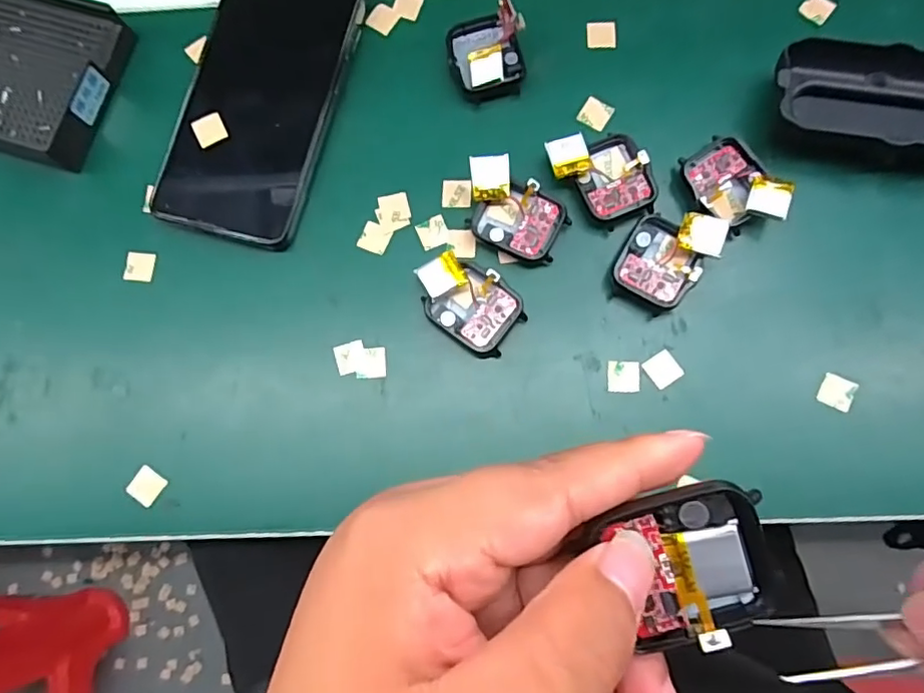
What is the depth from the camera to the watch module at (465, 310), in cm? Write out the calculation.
Opposite edges: (416, 269), (506, 336)
Real size across the line of sight ≈ 5.7 cm
Size in the image = √((506 - 416)² + (336 - 269)²) = 112 px
Focal length ≈ 580 px
Depth = focal length × real size / size in the image = 580 × 5.7 / 112 = 29.5 cm
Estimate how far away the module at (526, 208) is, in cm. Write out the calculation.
Opposite edges: (469, 158), (557, 237)
Real size across the line of sight ≈ 6.0 cm
Size in the image = √((557 - 469)² + (237 - 158)²) = 118 px
Depth = focal length × real size / size in the image = 580 × 6.0 / 118 = 29.5 cm
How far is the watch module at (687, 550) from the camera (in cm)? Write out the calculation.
Opposite edges: (555, 556), (761, 499)
Real size across the line of sight ≈ 5.3 cm
Size in the image = √((761 - 555)² + (556 - 499)²) = 214 px
Depth = focal length × real size / size in the image = 580 × 5.3 / 214 = 14.4 cm
